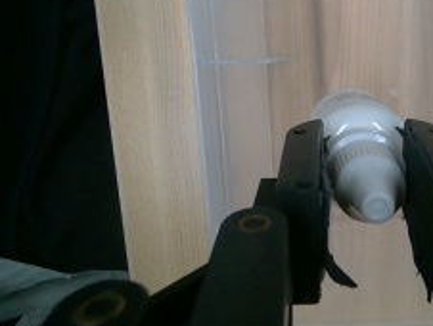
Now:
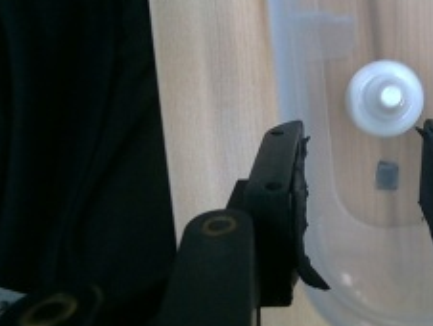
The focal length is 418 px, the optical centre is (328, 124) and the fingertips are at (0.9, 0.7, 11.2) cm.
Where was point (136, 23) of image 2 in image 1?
out of view
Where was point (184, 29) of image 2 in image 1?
[130, 22]
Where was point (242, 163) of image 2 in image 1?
[187, 156]
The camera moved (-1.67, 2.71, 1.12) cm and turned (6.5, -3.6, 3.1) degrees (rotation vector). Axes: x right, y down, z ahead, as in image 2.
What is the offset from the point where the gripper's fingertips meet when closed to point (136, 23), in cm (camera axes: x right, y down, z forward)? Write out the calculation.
Same point in image 1: out of view, so can't triangulate
Depth ≈ 27.7 cm
Right of the camera = (x - centre x) × depth / focal length = (136 - 328) × 27.7 / 418 = -12.7 cm
Down from the camera = (y - centre y) × depth / focal length = (23 - 124) × 27.7 / 418 = -6.7 cm
Offset = (right, down, depth) - fingertips = (-12.7, -6.7, 27.7) - (0.9, 0.7, 11.2) = (-13.6, -7.4, 16.5) cm
Is that point where the fingertips would close? no
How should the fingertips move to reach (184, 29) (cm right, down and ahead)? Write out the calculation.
Same point in image 1: (130, 22)
Lens distortion: small
Without the rotation = (130, 22) rotated by (-6.5, 3.6, -3.1) degrees = (161, 83)
Parallax in y = 83 - 29 = 54 px
Pixels from centre = 83 - 124 = -41 px
Depth = (focal length × move down - pixels from centre × move ahead) / parallax = (418 × 2.71 - (-41) × 1.12) / 54 = (1132.78 - (-45.92)) / 54 = 1178.7 / 54 = 21.8 cm
Right of the camera = (x - centre x) × depth / focal length = (184 - 328) × 21.8 / 418 = -7.5 cm
Down from the camera = (y - centre y) × depth / focal length = (29 - 124) × 21.8 / 418 = -5.0 cm
Offset = (right, down, depth) - fingertips = (-7.5, -5.0, 21.8) - (0.9, 0.7, 11.2) = (-8.4, -5.7, 10.6) cm
Is that point where the fingertips would close? no
